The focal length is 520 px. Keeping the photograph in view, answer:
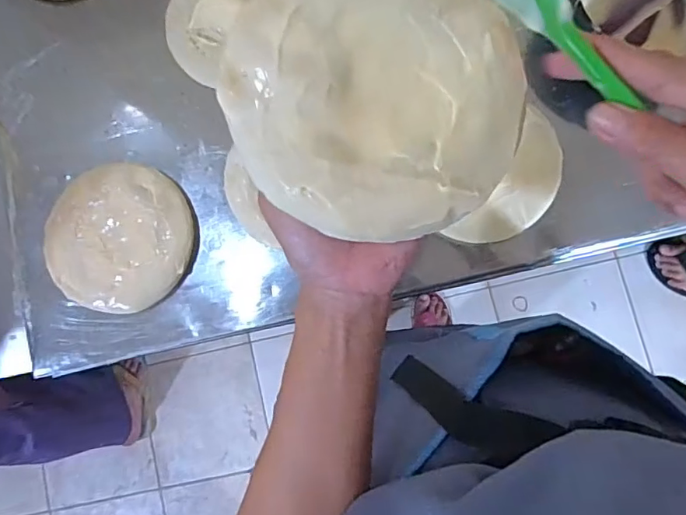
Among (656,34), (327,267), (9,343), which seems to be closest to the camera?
(327,267)

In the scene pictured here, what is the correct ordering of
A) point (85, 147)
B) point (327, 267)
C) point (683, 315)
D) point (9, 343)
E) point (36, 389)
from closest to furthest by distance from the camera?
point (327, 267) < point (85, 147) < point (9, 343) < point (36, 389) < point (683, 315)

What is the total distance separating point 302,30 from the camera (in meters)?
0.233

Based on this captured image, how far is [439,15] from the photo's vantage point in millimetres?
247

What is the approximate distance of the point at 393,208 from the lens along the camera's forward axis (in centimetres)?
24.6

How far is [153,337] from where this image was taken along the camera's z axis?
0.542m

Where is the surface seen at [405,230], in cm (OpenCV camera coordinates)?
(3.0, -1.4, 25.2)

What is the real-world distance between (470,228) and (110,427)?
968 mm

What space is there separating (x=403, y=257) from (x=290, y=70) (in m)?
0.108

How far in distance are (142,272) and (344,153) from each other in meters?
0.347

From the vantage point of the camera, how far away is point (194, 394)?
131.3 centimetres

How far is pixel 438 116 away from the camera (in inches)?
9.86

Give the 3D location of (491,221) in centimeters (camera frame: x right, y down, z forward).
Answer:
(14.1, -3.6, 50.0)

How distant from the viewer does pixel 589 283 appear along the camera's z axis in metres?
1.229

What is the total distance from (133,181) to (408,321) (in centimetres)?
83.7

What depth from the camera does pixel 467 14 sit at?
249 mm

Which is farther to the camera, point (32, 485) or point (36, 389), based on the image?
point (32, 485)

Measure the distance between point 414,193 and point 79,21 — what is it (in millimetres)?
514

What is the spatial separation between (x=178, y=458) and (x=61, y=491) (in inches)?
12.96

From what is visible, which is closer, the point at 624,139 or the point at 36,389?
the point at 624,139

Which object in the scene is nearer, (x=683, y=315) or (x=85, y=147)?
(x=85, y=147)

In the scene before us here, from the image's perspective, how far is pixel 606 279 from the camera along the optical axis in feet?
4.001

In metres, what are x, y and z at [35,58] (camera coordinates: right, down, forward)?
(-0.346, -0.224, 0.549)
